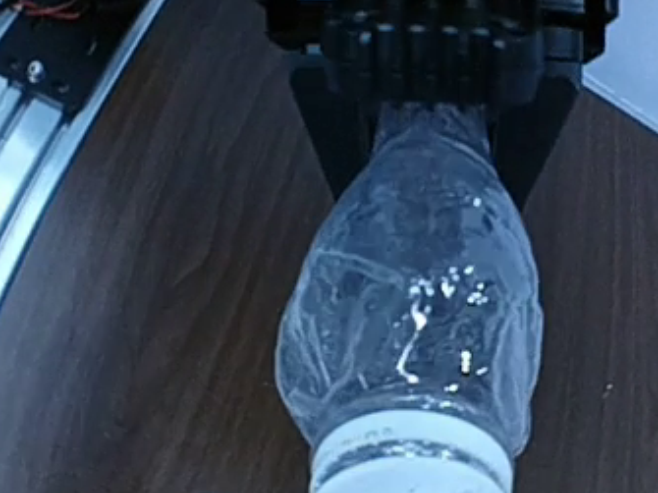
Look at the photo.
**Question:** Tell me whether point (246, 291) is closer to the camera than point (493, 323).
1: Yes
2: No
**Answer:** 2

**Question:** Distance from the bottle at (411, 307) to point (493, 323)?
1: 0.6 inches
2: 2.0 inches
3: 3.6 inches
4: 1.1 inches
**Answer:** 1

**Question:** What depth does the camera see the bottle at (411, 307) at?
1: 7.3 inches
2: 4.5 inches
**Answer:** 2

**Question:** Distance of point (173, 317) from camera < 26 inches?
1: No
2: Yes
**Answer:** 2

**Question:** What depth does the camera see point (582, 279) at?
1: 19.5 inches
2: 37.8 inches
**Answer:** 1

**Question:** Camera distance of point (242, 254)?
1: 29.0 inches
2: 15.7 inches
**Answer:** 2

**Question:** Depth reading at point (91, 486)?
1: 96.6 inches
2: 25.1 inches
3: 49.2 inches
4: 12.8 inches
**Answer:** 4

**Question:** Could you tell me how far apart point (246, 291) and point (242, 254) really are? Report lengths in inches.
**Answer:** 0.9 inches

